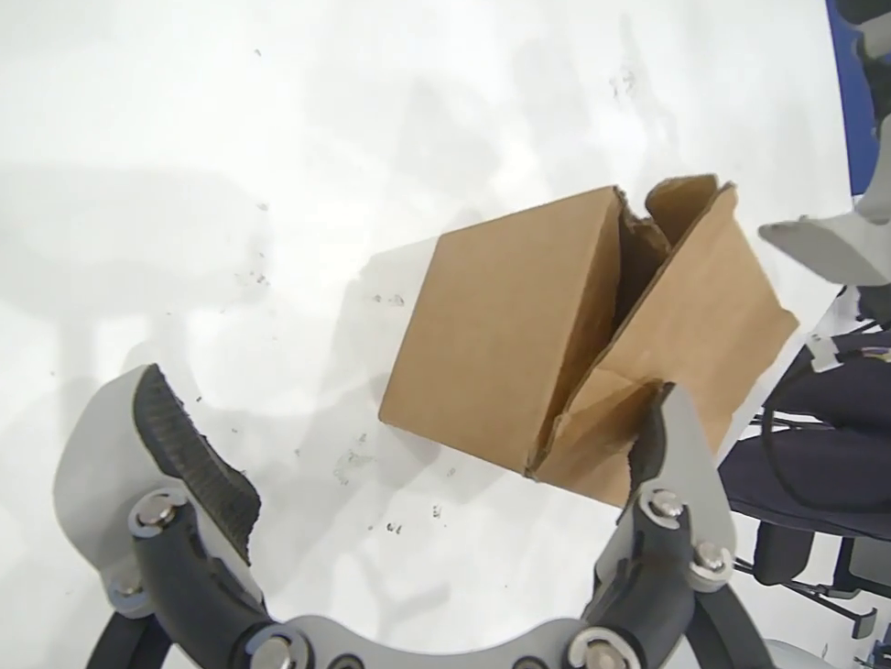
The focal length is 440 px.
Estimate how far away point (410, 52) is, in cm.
16.4
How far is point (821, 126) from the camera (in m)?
0.408
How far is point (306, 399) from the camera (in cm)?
15.3
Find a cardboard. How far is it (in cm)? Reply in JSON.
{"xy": [550, 319], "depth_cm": 11.2}
